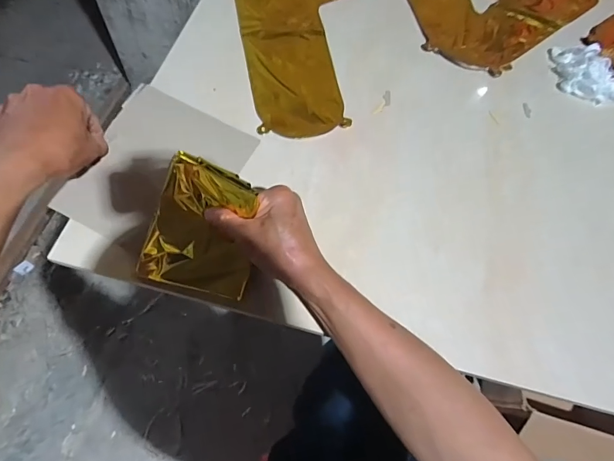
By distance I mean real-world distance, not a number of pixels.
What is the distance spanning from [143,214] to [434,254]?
33.1 centimetres

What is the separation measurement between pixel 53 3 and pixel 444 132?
228.6 cm

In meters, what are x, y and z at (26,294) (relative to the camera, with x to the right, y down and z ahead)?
(-0.890, 0.202, 1.197)

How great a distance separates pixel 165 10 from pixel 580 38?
109.9cm

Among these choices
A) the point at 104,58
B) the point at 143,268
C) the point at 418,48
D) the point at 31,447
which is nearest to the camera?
the point at 143,268

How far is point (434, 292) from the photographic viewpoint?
42.4 centimetres

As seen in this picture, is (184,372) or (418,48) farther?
(184,372)

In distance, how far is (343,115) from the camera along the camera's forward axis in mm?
514

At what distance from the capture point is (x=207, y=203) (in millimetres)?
400

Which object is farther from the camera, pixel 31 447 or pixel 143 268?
pixel 31 447

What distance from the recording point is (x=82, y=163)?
37.2cm

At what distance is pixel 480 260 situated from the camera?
1.480ft

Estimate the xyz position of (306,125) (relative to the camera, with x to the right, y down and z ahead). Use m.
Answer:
(-0.001, -0.139, 0.503)

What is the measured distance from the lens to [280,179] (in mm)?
470

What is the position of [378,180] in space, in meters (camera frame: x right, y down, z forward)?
(0.091, -0.063, 0.480)

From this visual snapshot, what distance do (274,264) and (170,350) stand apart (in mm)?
928

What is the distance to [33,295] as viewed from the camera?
119.6cm

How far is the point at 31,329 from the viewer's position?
1.160m

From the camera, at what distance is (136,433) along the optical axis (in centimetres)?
105.0

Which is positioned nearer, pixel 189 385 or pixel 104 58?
pixel 189 385

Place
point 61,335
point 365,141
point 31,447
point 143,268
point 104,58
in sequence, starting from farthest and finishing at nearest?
1. point 104,58
2. point 61,335
3. point 31,447
4. point 365,141
5. point 143,268

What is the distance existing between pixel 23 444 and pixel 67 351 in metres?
0.252

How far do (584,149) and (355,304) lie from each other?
416mm
